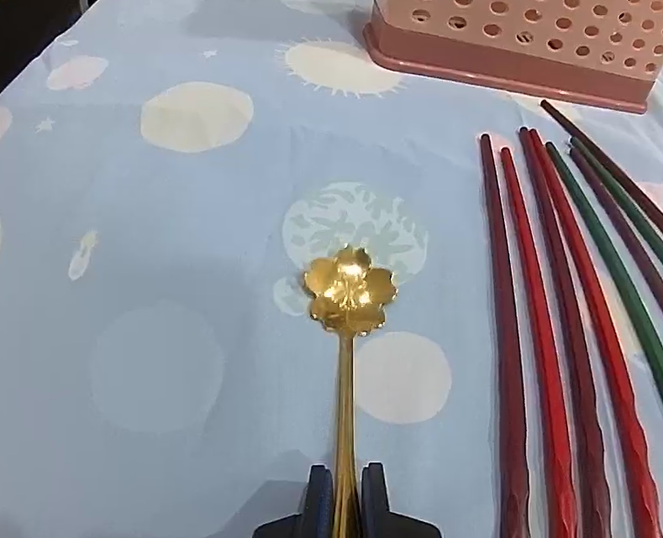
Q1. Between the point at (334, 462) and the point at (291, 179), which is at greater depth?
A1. The point at (291, 179).

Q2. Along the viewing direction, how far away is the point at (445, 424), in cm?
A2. Approximately 13.9 cm.

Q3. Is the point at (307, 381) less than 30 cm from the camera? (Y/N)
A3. Y.

